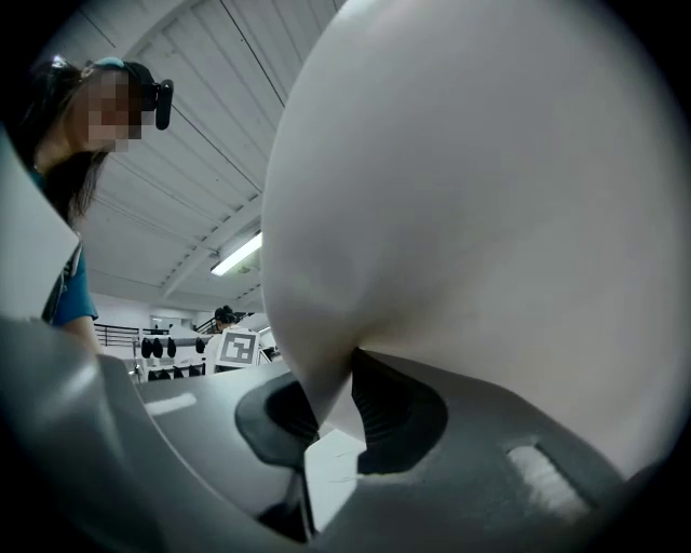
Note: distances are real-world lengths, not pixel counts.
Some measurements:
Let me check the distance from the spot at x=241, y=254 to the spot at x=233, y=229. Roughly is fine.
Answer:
34 centimetres
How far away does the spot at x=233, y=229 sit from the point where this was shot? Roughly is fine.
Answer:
173 centimetres
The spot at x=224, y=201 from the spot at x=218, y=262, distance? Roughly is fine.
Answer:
83 centimetres
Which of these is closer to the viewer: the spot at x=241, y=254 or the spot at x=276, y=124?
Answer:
the spot at x=276, y=124
